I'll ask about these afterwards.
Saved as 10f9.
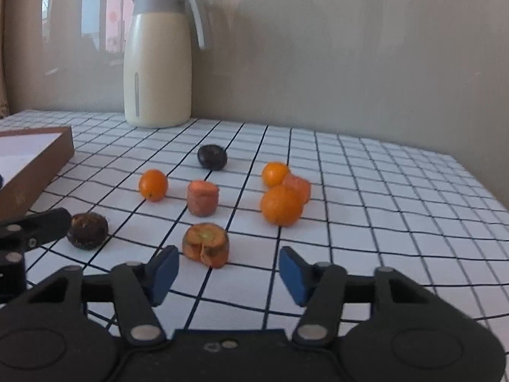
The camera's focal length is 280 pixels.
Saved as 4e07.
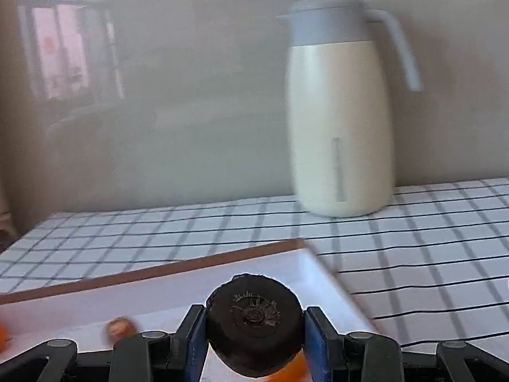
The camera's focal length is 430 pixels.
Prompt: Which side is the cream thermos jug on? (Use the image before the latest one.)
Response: left

